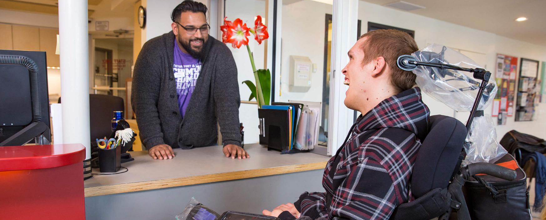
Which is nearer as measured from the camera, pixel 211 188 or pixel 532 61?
pixel 211 188

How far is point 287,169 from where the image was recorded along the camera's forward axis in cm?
169

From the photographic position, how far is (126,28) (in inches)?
237

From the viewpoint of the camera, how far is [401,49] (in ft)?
3.36

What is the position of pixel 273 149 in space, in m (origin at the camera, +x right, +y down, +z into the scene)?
(0.00, 0.24, 2.10)

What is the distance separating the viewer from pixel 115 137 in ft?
4.85

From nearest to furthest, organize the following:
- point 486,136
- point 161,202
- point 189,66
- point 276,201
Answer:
point 486,136 < point 161,202 < point 276,201 < point 189,66

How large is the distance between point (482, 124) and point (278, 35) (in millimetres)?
1887

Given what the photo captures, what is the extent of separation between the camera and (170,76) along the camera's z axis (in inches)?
78.8

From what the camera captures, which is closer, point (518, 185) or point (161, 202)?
point (518, 185)

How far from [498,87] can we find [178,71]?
723cm

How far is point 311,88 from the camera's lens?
9.61ft

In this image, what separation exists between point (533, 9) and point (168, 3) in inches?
195

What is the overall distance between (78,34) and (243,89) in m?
2.18

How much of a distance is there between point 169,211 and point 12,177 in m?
0.64

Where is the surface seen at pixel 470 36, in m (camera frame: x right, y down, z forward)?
(3.65, -1.36, 6.40)

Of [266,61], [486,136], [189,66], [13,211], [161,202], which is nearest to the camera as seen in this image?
[13,211]

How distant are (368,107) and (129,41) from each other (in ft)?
20.9

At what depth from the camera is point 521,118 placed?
772 centimetres

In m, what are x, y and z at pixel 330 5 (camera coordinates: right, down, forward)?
(0.35, -0.63, 2.10)

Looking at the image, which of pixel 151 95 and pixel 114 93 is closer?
pixel 151 95

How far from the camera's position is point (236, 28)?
6.81 ft

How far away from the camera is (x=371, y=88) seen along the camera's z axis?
104 centimetres
